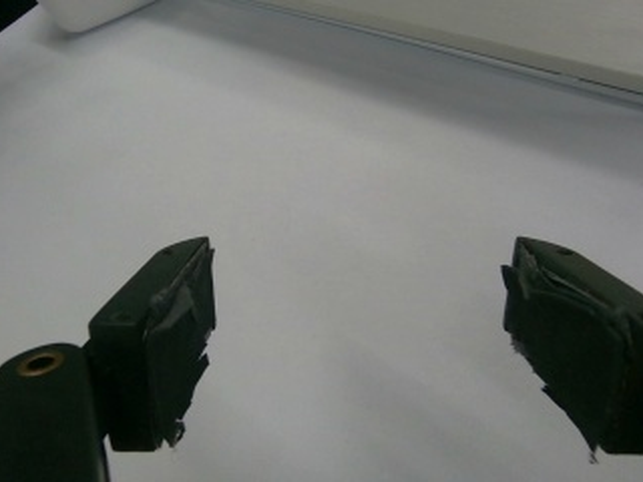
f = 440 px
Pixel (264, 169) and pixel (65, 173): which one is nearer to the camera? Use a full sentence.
Looking at pixel (264, 169) and pixel (65, 173), what sits nearer the lens is pixel (264, 169).
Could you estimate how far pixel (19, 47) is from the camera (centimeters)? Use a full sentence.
From the lens, pixel (19, 47) is about 41.1 centimetres away.
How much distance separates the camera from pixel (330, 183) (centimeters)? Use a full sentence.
The distance from the camera to pixel (330, 183) is 23.5 centimetres.
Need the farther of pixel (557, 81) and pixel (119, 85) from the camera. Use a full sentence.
In terms of distance to the camera, between pixel (557, 81) and pixel (119, 85) the larger belongs to pixel (119, 85).
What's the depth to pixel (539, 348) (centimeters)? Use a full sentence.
Measured from the camera, pixel (539, 348) is 8.6 centimetres away.
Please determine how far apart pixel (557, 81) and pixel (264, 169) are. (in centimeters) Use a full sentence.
Taking depth into account, pixel (557, 81) and pixel (264, 169) are 16.5 centimetres apart.
